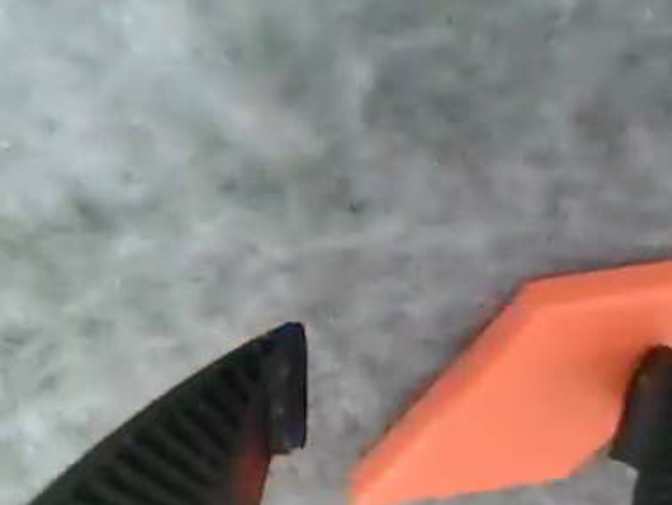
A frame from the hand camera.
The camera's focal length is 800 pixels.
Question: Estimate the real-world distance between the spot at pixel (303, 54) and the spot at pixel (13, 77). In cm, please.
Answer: Straight line: 4.3 centimetres.

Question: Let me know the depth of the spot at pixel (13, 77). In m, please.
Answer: Approximately 0.120 metres.

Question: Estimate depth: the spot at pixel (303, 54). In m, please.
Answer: Its depth is about 0.115 metres.

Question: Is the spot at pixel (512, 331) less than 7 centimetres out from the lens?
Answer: no

